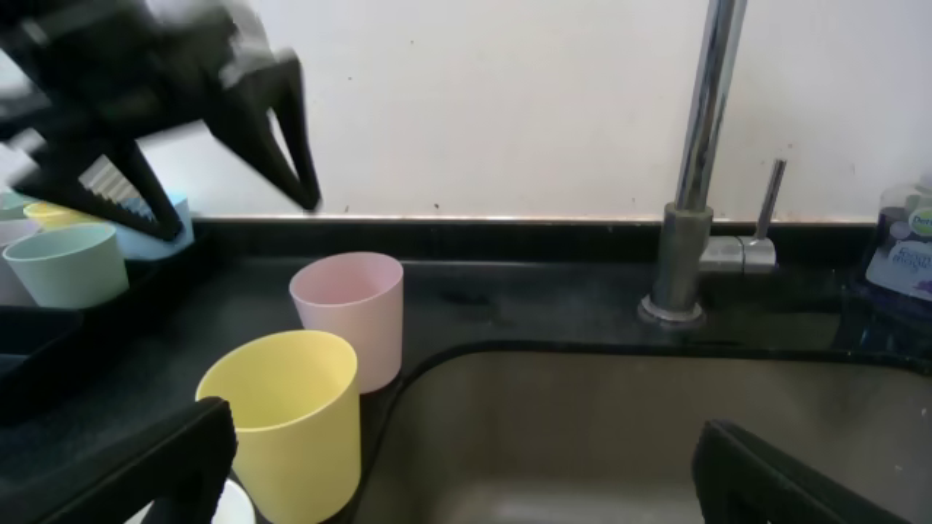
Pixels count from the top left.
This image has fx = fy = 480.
how far forward must the claw go to be level with the pink cup
(Unit: centimetres)
16.6 centimetres
Is the pink cup located on the left relative to the gripper in this image?
yes
